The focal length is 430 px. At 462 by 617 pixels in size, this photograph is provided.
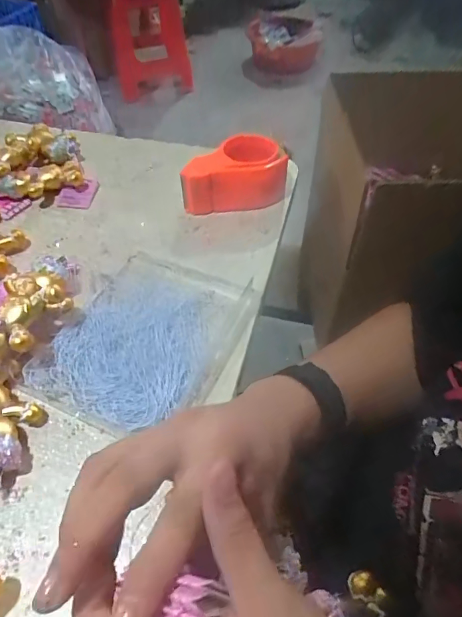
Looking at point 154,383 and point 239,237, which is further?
point 239,237

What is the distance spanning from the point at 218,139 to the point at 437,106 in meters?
2.022

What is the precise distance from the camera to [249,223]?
0.586 meters

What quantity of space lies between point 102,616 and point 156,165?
0.595m

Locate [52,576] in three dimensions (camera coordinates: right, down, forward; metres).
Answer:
(-0.072, 0.108, 0.173)

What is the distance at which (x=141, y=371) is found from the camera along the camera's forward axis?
0.419 m

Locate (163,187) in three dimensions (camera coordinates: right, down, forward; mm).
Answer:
(-101, -181, 640)

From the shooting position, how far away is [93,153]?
0.674 meters

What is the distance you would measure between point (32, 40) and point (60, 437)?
1556 millimetres

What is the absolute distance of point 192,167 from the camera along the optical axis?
547 millimetres

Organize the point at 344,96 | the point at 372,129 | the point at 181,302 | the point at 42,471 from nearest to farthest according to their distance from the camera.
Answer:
the point at 42,471 → the point at 181,302 → the point at 344,96 → the point at 372,129

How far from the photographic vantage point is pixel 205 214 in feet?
1.935

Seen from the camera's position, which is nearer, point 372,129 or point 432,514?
point 432,514

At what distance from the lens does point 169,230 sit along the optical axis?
0.575 m

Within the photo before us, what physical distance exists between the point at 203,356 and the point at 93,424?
0.403ft

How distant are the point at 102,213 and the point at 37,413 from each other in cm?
31.7

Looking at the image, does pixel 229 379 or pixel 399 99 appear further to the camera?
pixel 399 99

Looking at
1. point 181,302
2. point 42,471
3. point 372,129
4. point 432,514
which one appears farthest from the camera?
point 372,129

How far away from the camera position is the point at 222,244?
0.563 metres

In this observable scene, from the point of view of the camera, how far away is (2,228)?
58.2 centimetres

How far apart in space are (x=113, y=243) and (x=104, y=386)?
224 millimetres

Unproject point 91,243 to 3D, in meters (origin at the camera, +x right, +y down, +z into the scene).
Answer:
(-0.186, -0.087, 0.568)

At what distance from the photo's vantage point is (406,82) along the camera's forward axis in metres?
0.679
